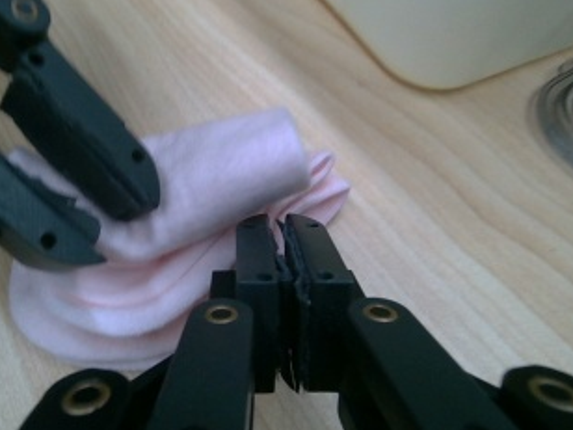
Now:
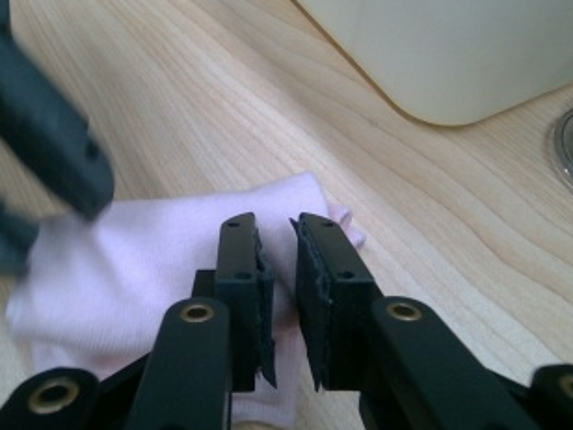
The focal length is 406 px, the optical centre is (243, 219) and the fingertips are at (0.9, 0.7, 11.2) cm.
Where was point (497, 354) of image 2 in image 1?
[476, 307]
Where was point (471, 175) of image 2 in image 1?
[456, 138]
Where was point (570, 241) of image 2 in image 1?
[547, 203]
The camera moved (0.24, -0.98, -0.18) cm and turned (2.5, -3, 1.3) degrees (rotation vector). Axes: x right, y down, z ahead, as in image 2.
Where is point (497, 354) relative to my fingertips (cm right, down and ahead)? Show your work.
Match in image 1: (476, 307)
Lens distortion: small
Corrected for the turn = (476, 307) rotated by (-2.5, 3, -1.3) degrees = (510, 323)
Parallax in y = 323 − 354 = -31 px
Pixels from centre = 323 − 219 = 104 px
Depth = (focal length × move down − pixels from centre × move ahead) ÷ parallax = (406 × (-0.98) − 104 × (-0.18)) ÷ (-31) = (-397.88 − (-18.72)) ÷ (-31) = -379.16 ÷ (-31) = 12.2 cm
Right of the camera = (x − centre x) × depth ÷ focal length = (497 − 243) × 12.2 ÷ 406 = 7.6 cm
Down from the camera = (y − centre y) × depth ÷ focal length = (354 − 219) × 12.2 ÷ 406 = 4.1 cm
Offset = (right, down, depth) − fingertips = (7.6, 4.1, 12.2) − (0.9, 0.7, 11.2) = (6.7, 3.4, 1.0) cm
Between the fingers? no
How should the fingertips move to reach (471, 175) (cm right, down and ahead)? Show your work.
Match in image 1: (456, 138)
Lens distortion: small
Corrected for the turn = (456, 138) rotated by (-2.5, 3, -1.3) degrees = (480, 149)
Parallax in y = 149 − 175 = -26 px
Pixels from centre = 149 − 219 = -70 px
Depth = (focal length × move down − pixels from centre × move ahead) ÷ parallax = (406 × (-0.98) − (-70) × (-0.18)) ÷ (-26) = (-397.88 − 12.6) ÷ (-26) = -410.48 ÷ (-26) = 15.8 cm
Right of the camera = (x − centre x) × depth ÷ focal length = (471 − 243) × 15.8 ÷ 406 = 8.9 cm
Down from the camera = (y − centre y) × depth ÷ focal length = (175 − 219) × 15.8 ÷ 406 = -1.7 cm
Offset = (right, down, depth) − fingertips = (8.9, -1.7, 15.8) − (0.9, 0.7, 11.2) = (8.0, -2.4, 4.6) cm
Between the fingers? no
